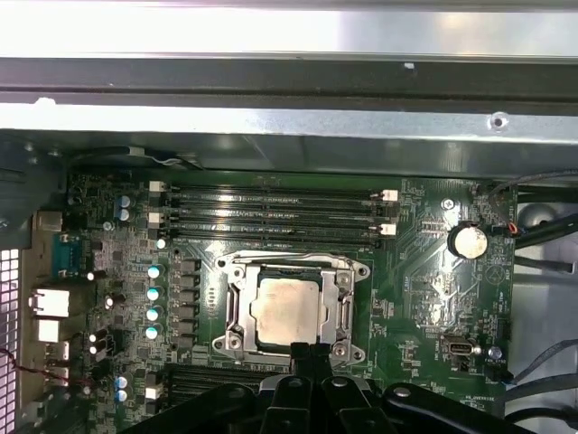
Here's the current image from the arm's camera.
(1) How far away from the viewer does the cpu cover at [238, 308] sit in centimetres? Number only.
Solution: 23.8
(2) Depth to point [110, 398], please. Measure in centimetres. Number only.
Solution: 25.1
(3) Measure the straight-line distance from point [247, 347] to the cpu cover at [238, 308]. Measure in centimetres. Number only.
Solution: 2.6
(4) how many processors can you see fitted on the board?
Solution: Just one
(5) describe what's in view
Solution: A green motherboard with a processor in its socket sits inside a metal chassis, with black gripper parts at the bottom and cables on the right.
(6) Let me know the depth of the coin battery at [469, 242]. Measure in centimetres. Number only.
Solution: 22.4
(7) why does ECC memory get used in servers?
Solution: It detects and corrects small memory errors before they corrupt data or crash the system.
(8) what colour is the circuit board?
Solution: Green
